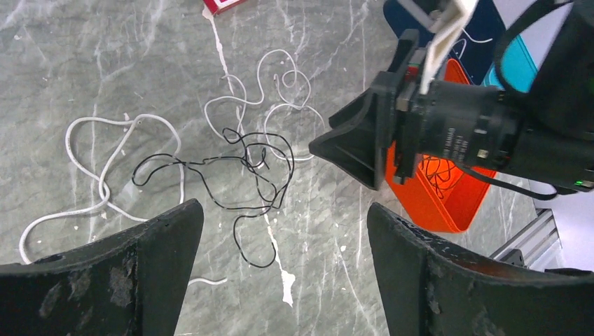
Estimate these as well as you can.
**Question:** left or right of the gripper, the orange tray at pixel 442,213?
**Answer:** It's right for the orange tray at pixel 442,213.

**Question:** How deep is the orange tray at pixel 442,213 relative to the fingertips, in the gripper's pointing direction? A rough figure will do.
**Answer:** About 0.12 m, forward only.

